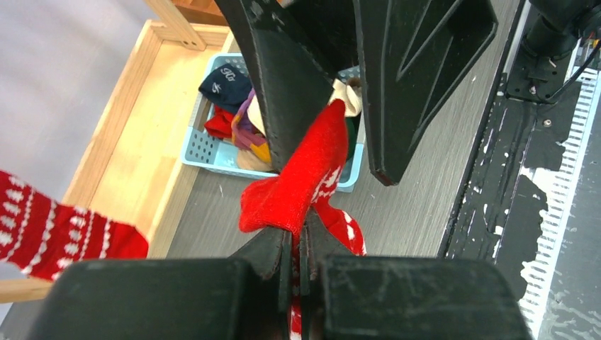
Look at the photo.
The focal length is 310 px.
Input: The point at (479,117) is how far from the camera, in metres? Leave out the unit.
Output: 0.481
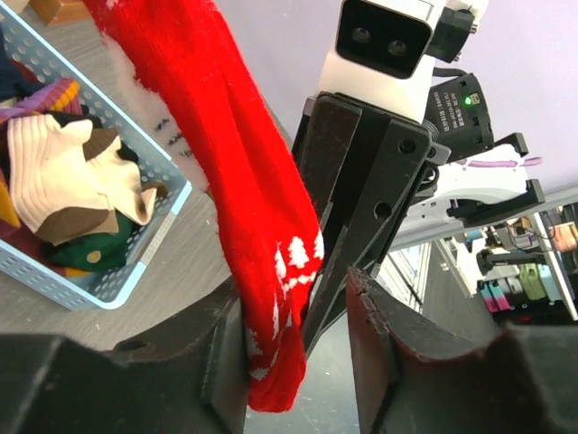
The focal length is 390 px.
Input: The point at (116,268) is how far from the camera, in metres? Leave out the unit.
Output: 0.460
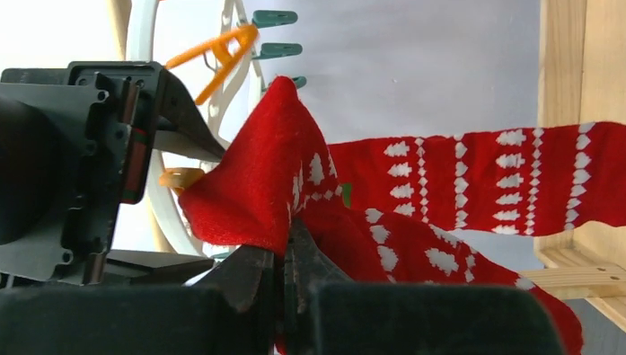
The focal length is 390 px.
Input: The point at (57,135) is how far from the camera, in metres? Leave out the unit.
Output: 0.143
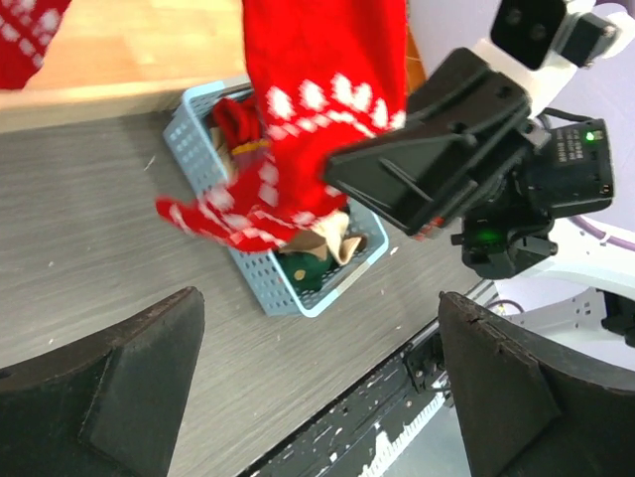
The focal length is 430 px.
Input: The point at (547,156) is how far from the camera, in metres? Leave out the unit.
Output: 0.285
